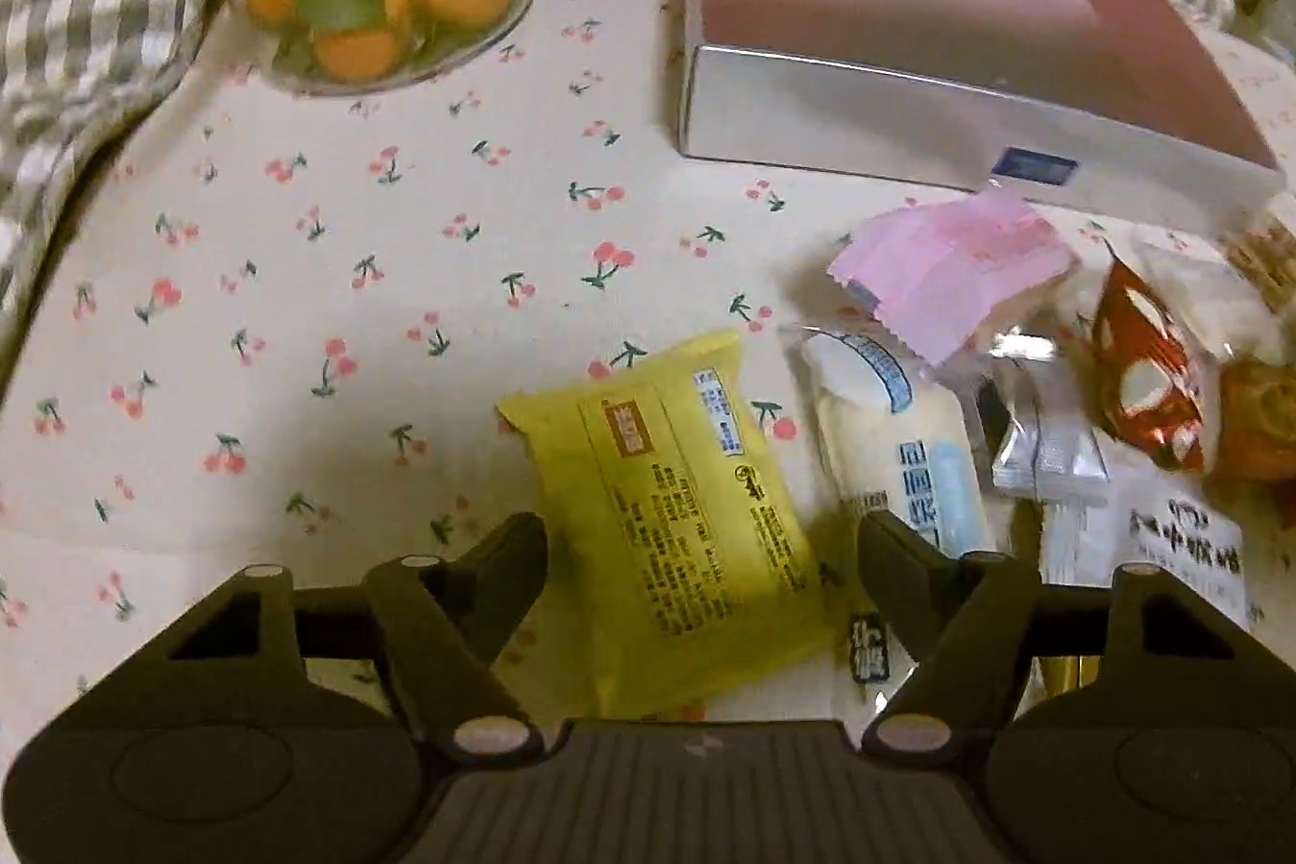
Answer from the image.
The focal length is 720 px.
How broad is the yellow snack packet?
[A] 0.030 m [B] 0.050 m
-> [B]
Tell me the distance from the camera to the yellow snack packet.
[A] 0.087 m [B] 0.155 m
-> [B]
